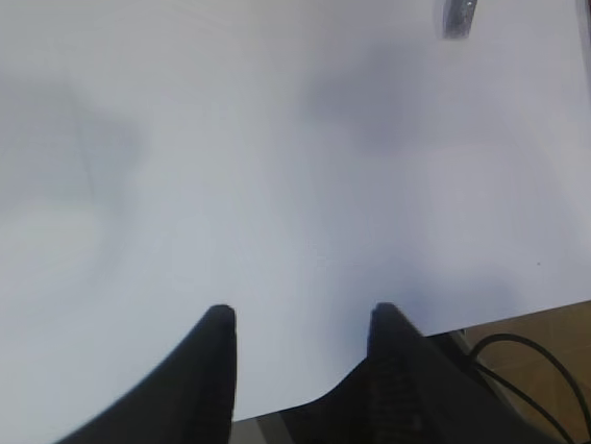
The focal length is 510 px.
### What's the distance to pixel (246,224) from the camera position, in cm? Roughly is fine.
Looks like 28cm.

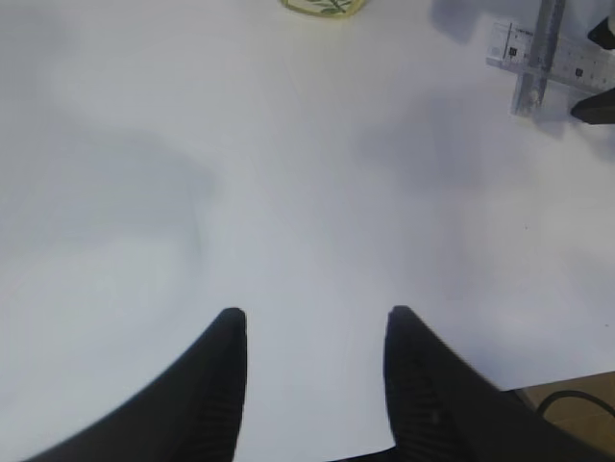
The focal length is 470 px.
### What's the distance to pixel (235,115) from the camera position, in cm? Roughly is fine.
Looks like 28cm.

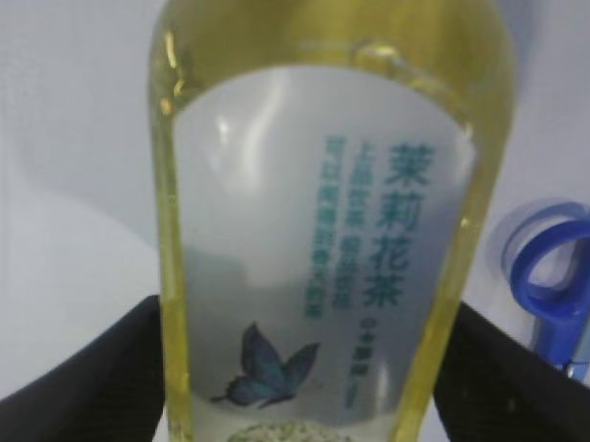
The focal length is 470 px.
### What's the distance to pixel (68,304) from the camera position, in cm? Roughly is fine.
Looks like 15cm.

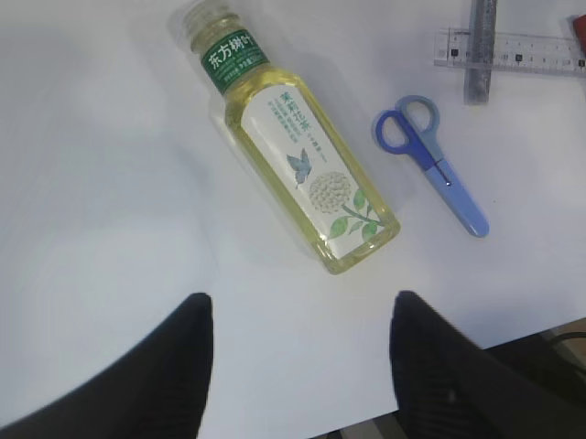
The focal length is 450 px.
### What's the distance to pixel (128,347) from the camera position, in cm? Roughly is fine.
Looks like 34cm.

